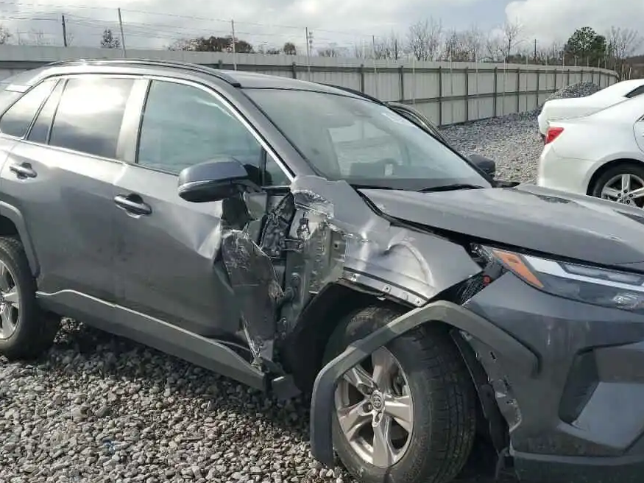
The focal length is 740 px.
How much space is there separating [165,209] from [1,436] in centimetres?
138

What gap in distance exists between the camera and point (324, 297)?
298 centimetres

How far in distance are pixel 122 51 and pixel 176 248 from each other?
14.2 metres

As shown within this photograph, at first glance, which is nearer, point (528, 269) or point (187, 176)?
point (528, 269)

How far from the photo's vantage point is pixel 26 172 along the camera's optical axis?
4.29 metres

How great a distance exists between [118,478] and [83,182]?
5.13 ft

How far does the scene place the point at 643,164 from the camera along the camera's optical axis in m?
7.55

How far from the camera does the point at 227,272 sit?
3.25 metres

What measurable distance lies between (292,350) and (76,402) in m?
1.50

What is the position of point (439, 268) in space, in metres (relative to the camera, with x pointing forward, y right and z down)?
(2.66, 0.42, 0.10)

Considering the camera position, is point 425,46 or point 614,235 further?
point 425,46

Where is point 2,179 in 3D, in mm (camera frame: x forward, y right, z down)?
(4441, -1854, -357)

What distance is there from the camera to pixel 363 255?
2855 millimetres

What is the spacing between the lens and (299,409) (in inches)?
147

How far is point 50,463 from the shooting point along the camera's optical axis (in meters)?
3.34

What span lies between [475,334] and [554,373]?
0.96ft

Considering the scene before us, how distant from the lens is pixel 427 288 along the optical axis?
8.71 feet

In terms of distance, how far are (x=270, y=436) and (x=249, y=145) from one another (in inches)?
53.8

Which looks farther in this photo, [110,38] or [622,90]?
[110,38]

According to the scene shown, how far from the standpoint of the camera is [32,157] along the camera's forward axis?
431cm

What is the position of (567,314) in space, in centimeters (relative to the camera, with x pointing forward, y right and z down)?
(243, 82, 24)

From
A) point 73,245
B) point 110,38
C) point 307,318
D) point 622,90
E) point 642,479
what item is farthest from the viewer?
point 110,38

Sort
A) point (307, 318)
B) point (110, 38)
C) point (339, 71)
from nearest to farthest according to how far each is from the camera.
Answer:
point (307, 318), point (110, 38), point (339, 71)
